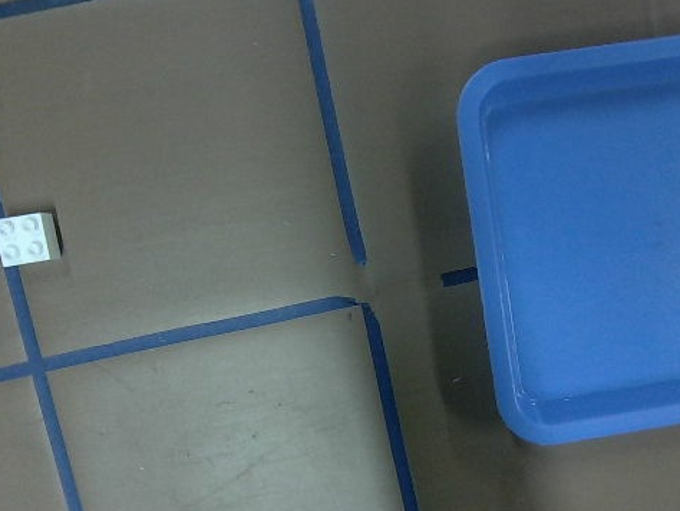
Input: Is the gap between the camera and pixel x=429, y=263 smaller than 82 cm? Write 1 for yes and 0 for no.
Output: 1
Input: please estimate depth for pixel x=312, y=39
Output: 47.3 cm
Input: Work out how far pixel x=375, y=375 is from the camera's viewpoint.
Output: 48.5 cm
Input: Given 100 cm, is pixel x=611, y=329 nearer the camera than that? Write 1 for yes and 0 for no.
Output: 1
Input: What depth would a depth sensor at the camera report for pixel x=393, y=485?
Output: 48.9 cm
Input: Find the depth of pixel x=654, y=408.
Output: 45.2 cm
